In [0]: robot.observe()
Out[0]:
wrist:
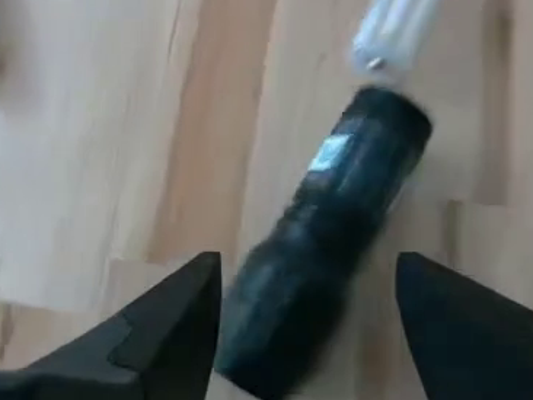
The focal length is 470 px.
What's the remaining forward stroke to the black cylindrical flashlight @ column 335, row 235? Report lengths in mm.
17 mm
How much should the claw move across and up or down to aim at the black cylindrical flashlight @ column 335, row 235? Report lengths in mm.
right: 9 mm, up: 2 mm
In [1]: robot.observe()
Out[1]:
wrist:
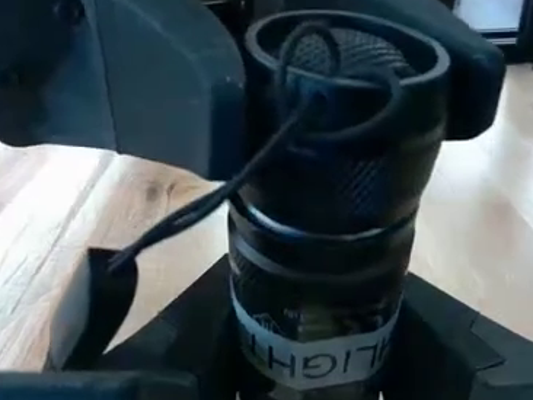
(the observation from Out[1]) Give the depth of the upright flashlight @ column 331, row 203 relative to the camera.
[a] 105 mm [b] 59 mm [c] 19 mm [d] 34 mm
b
